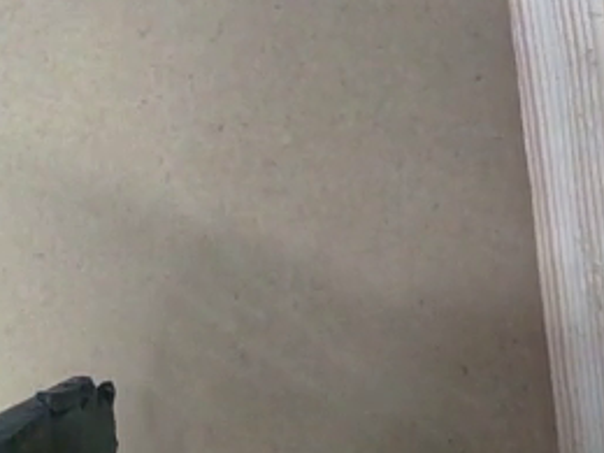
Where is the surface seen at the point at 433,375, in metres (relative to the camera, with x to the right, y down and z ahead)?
(0.021, 0.023, 0.155)

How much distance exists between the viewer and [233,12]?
0.161 metres

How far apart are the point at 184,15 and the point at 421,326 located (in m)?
0.062

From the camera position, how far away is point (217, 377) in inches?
6.77

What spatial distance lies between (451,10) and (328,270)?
0.044 metres

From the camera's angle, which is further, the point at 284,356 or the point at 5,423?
the point at 284,356

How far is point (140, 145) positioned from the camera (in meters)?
0.171

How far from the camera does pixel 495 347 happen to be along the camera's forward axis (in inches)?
5.91

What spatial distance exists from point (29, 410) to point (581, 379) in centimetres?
7.3

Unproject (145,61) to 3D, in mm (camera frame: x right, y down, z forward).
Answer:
(-24, -26, 169)

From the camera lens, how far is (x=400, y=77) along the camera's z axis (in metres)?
0.151

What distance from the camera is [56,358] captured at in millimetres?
185

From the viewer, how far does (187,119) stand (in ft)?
0.548

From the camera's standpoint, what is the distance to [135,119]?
171mm

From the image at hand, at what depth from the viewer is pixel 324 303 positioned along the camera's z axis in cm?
16.2

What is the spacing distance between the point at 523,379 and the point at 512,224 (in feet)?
0.078

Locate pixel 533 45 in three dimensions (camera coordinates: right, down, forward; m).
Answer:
(0.031, -0.024, 0.135)
